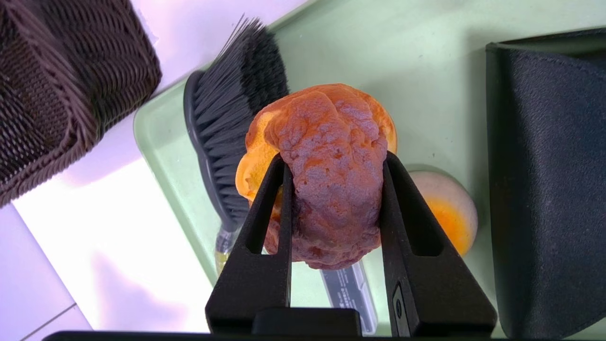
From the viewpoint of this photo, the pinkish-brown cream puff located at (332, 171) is 0.10 m away.
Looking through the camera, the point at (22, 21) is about 0.18 m away.
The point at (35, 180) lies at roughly 0.26 m from the camera.
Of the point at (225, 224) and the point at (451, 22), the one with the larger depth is the point at (225, 224).
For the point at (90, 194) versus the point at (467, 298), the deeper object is the point at (90, 194).
